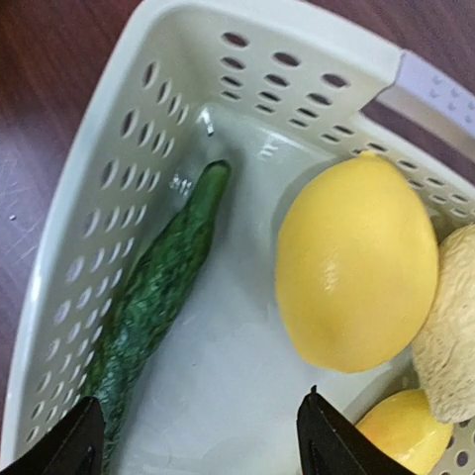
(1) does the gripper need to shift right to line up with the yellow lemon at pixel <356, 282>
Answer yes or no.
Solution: yes
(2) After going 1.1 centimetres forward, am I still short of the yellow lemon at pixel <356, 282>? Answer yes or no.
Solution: yes
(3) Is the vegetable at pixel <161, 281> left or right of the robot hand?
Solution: left
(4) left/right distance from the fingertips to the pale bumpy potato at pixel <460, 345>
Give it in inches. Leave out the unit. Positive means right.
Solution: 3.9
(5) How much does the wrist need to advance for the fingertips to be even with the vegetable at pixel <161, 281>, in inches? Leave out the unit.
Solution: 2.0
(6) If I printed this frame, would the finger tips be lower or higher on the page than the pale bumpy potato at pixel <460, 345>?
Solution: lower
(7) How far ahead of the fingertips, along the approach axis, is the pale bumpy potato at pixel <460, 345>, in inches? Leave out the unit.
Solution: 0.3
